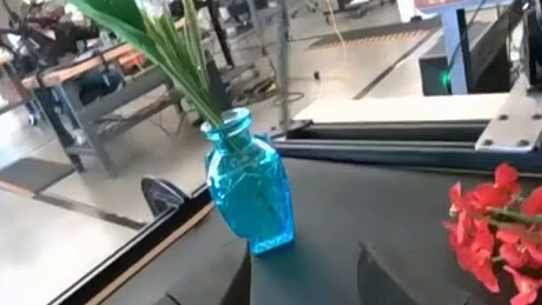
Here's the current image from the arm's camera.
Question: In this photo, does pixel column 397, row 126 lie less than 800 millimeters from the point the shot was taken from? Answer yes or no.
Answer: yes

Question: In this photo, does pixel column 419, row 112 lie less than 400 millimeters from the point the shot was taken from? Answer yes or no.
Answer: no

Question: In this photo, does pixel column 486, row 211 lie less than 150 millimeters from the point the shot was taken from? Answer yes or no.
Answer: no

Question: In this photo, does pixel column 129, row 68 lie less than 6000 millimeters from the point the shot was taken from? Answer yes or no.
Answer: yes

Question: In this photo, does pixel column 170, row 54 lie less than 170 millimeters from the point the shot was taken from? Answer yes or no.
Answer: no

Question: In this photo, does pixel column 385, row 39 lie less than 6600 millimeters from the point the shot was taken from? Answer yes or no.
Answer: yes

